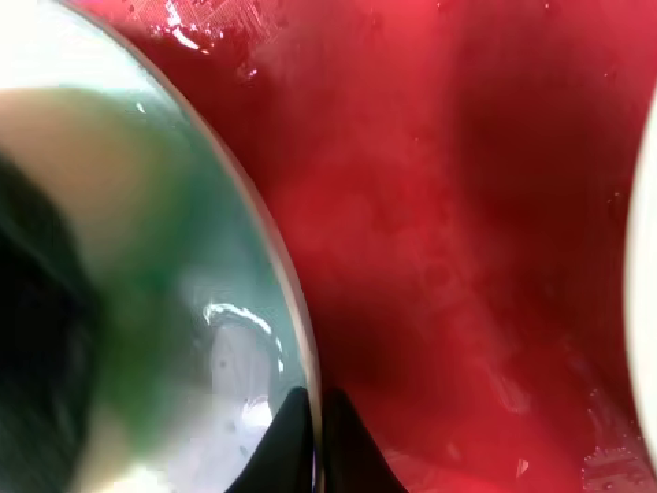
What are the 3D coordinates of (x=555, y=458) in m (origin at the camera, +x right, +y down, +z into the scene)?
(0.042, 0.040, 0.084)

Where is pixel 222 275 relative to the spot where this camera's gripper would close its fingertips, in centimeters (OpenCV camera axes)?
(-2.0, -2.8, 0.0)

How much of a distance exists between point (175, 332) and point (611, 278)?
0.289 feet

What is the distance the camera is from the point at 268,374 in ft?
0.312

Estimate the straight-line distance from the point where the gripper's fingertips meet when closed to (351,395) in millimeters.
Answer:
8

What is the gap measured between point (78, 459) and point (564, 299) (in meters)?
0.120

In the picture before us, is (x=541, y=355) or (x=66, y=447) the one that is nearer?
(x=541, y=355)

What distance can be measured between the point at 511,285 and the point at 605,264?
1.5 cm

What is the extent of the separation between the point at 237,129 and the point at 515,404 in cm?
7.7

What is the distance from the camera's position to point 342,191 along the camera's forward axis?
0.288 ft

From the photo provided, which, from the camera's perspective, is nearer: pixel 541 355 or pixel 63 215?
pixel 541 355

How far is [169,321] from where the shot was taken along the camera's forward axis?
4.00 inches

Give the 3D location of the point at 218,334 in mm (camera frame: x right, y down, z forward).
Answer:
(-24, 20, 98)

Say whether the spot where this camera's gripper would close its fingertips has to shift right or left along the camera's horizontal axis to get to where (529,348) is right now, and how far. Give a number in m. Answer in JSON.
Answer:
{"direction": "right", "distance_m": 0.039}

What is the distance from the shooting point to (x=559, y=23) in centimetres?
7.1

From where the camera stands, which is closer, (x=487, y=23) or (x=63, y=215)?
(x=487, y=23)

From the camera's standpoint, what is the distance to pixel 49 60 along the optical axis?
9.5 cm

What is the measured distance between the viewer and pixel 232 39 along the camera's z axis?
0.091m

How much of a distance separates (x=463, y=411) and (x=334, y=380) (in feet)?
0.087

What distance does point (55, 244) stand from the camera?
4.21 inches

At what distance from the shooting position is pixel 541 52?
7.2cm

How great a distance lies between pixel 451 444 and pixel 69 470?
9.6cm

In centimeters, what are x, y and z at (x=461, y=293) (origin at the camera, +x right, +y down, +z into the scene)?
(2.5, 0.9, 8.4)

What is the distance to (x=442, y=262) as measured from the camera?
0.274 feet
